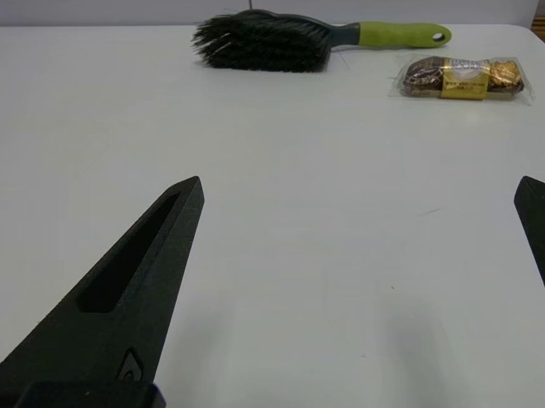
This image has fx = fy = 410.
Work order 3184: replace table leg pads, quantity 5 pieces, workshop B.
(1) What's the depth of the spot at (249, 265) in this frame in mm?
Solution: About 252 millimeters
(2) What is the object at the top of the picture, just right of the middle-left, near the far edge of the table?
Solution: A hand brush with dark bristles
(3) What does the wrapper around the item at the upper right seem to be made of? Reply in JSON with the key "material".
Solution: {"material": "clear plastic"}
(4) Find the depth of the spot at (121, 204). I need it in mm.
Solution: About 305 millimeters
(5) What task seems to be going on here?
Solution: A gripper appears to be positioned over a white table, perhaps about to pick up one of the items on it.
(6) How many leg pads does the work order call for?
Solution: The work order calls for 5 pieces.
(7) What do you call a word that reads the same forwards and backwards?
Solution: A word that reads the same in both directions is called a palindrome.
